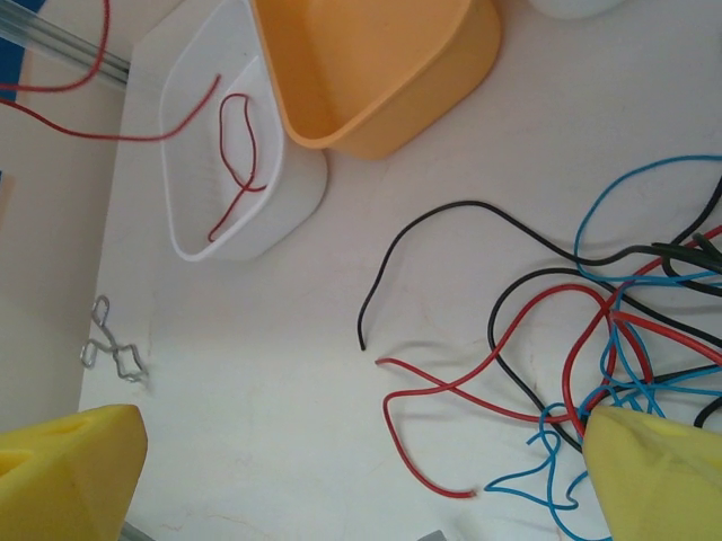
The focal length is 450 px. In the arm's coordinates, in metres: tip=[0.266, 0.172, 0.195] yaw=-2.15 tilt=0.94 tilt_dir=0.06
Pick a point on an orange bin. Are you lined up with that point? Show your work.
Orange bin: pixel (367, 72)
Where the gripper would land if it went straight down: (575, 400)
Gap right in the picture: about -0.137 m
Gap up in the picture: about 0.258 m
Picture right, in the arm's axes = (cos(yaw), sin(yaw)) = (cos(-2.15), sin(-2.15)) = (-0.547, -0.837)
Picture up, in the arm's axes = (-sin(yaw), cos(yaw)) = (0.837, -0.547)
Move = gap right * picture right + gap up * picture up = -0.137 * (-0.547, -0.837) + 0.258 * (0.837, -0.547) = (0.291, -0.026) m
New position = tip + move = (0.266, 0.172) + (0.291, -0.026) = (0.557, 0.146) m
Length of the move = sqrt(0.291^2 + (-0.026)^2) = 0.292 m
Lined up (within 0.02 m)? 0.292 >= 0.02, so no
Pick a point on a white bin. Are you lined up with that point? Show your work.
White bin: pixel (201, 188)
Where the gripper would land if it went straight down: (575, 400)
Gap right in the picture: about -0.340 m
Gap up in the picture: about 0.203 m
Picture right, in the arm's axes = (cos(yaw), sin(yaw)) = (cos(-2.15), sin(-2.15)) = (-0.547, -0.837)
Picture up, in the arm's axes = (-sin(yaw), cos(yaw)) = (0.837, -0.547)
Move = gap right * picture right + gap up * picture up = -0.340 * (-0.547, -0.837) + 0.203 * (0.837, -0.547) = (0.356, 0.174) m
New position = tip + move = (0.266, 0.172) + (0.356, 0.174) = (0.622, 0.346) m
Length of the move = sqrt(0.356^2 + 0.174^2) = 0.396 m
Lined up (within 0.02 m)? 0.396 >= 0.02, so no
